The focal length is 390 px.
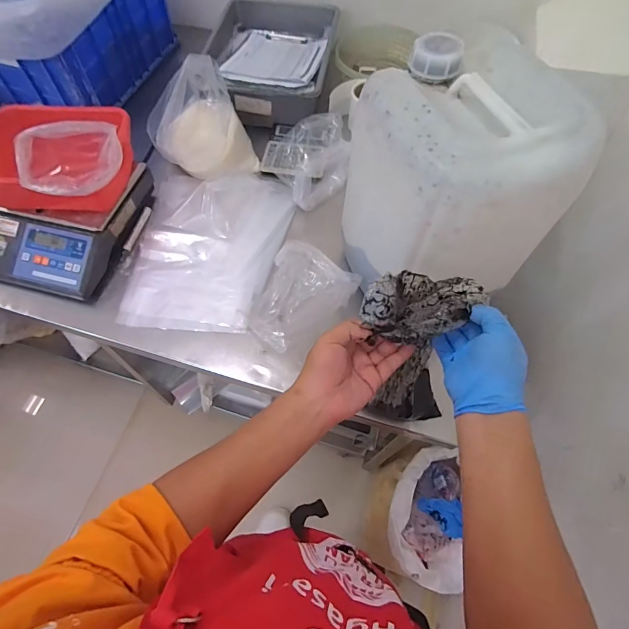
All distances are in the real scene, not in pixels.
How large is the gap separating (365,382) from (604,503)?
0.520m

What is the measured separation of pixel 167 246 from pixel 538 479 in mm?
744

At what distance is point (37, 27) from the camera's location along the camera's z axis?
77.9 centimetres

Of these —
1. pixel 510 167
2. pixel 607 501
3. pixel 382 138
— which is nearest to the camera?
pixel 510 167

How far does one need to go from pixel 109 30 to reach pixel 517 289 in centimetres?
127.1

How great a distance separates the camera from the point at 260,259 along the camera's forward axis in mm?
788

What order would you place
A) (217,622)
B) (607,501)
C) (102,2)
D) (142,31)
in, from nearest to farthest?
(217,622), (607,501), (102,2), (142,31)

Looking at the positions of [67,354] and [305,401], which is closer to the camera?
[305,401]

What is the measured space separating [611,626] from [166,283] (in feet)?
2.986

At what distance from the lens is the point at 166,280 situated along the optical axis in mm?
779

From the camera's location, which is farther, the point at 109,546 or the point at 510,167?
the point at 510,167

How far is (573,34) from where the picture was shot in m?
0.932

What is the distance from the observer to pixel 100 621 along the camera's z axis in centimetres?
22.9

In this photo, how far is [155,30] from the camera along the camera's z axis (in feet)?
3.625

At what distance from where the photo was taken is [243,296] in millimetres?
768

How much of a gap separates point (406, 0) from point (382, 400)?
1.197 m

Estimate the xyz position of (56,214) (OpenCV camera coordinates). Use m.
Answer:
(-0.515, -0.197, 0.748)

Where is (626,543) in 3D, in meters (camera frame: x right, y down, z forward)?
(0.458, 0.339, 0.581)

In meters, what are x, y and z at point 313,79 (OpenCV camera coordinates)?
(-0.006, -0.560, 0.939)

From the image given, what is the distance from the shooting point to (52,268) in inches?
28.88

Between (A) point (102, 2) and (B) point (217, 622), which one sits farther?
(A) point (102, 2)

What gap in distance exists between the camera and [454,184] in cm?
43.9

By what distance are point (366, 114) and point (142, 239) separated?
537mm
